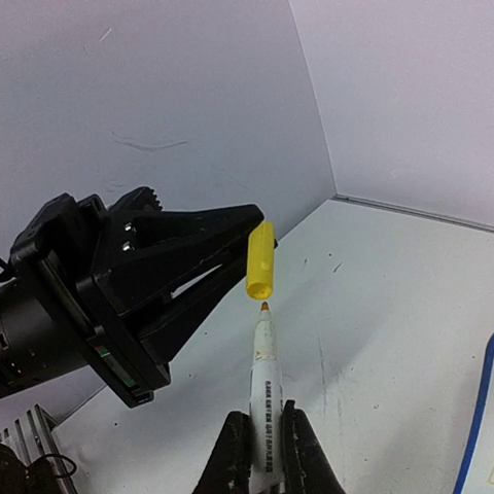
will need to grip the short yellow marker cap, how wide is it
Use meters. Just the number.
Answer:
0.010
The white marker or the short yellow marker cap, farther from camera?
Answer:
short yellow marker cap
